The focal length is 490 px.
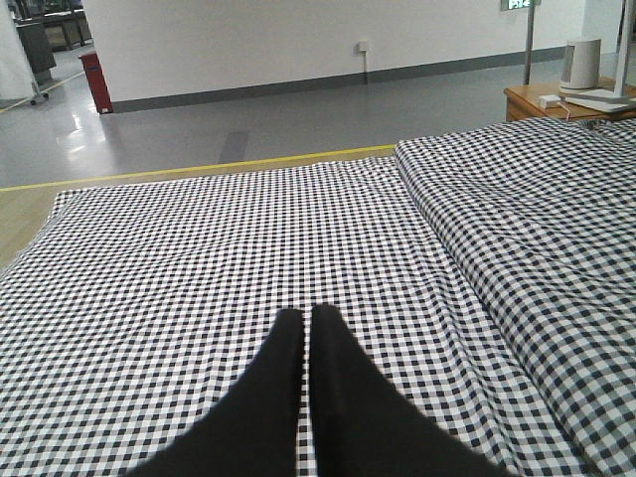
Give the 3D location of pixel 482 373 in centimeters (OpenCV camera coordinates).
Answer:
(24.1, 21.2, 68.1)

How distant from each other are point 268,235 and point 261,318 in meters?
0.303

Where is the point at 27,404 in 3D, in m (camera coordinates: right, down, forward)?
(-0.421, 0.281, 0.749)

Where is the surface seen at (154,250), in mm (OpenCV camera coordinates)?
(-351, 75, 1140)

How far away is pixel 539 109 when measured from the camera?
1.689 m

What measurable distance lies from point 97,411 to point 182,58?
418.5 centimetres

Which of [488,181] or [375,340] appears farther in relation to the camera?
[488,181]

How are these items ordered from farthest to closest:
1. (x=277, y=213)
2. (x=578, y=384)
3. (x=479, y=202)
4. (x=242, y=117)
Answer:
(x=242, y=117), (x=277, y=213), (x=479, y=202), (x=578, y=384)

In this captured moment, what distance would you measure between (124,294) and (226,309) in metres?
0.237

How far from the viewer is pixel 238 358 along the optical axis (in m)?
0.776

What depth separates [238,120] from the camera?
3933mm

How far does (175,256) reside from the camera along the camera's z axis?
1.100m

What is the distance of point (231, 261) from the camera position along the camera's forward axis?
3.426 feet

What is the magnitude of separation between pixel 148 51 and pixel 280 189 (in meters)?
3.619

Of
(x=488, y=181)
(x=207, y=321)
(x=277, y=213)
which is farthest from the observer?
(x=277, y=213)

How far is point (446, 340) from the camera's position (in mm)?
738

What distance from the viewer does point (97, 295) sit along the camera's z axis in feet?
3.285

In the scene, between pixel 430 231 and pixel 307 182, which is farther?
pixel 307 182

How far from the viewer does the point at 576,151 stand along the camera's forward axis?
1102 mm

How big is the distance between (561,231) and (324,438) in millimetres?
877

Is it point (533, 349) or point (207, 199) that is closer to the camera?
point (533, 349)

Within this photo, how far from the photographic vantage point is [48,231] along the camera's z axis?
132.7cm

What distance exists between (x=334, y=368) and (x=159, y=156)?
11.399 ft
